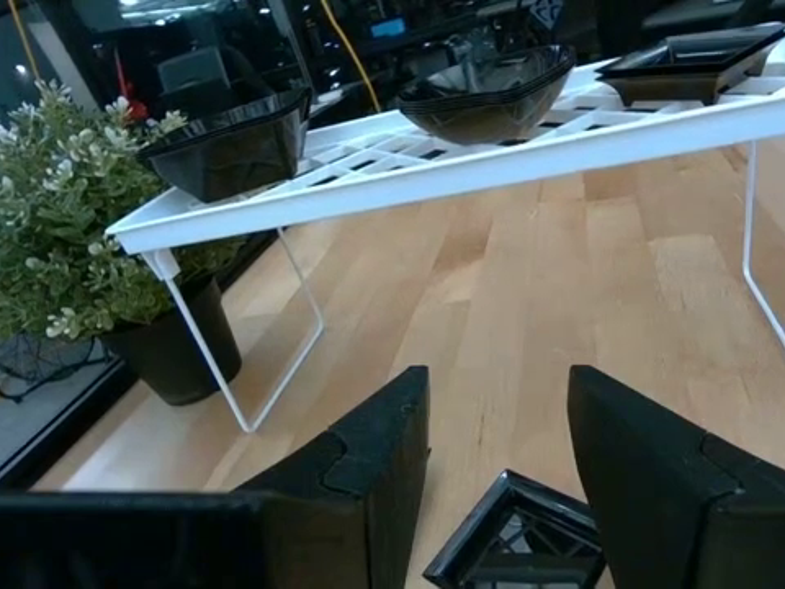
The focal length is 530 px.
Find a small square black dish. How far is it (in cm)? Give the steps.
Pixel: (236, 149)
Endpoints: (161, 175), (306, 128)
Span in the image = √((306 - 161)² + (175 - 128)²) = 152 px
Physical span ≈ 8.0 cm
Depth = focal length × physical span / span in the image = 530 × 8.0 / 152 = 27.9 cm
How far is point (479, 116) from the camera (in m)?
0.23
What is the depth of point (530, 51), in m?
0.27
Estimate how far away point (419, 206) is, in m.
0.64
